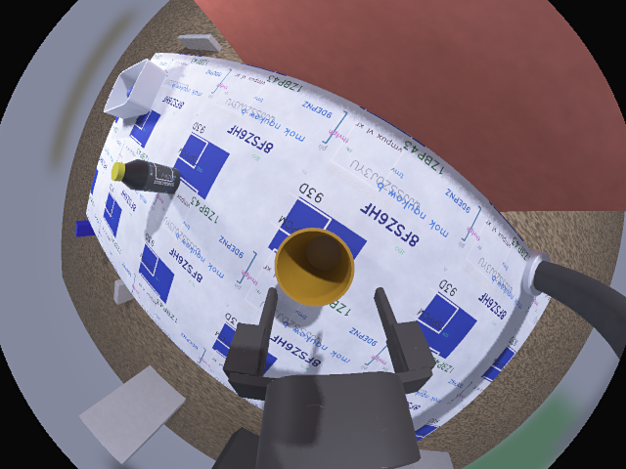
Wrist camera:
How far from the camera would you say the surface at (x=259, y=115) is?
Answer:
299 millimeters.
Does the cup at (x=314, y=267) lie beyond 100 millimeters of the camera? (yes/no)
Answer:
Yes.
From this vantage point, how far off is the surface at (x=187, y=318)?
Answer:
355 millimeters.
If you stretched a string from the bin at (x=140, y=92) straight to the bottle at (x=147, y=176), how long would it be?
Answer:
292 millimeters.
Distance of the bin at (x=140, y=92) from the lens?
Answer:
286 millimeters.
In this picture, how far from the camera is the bottle at (x=147, y=176)?
Answer:
250 millimeters.
Based on this photo, what's the distance between the surface at (x=259, y=115) and the cup at (x=314, y=267)?
Answer:
263 millimeters.
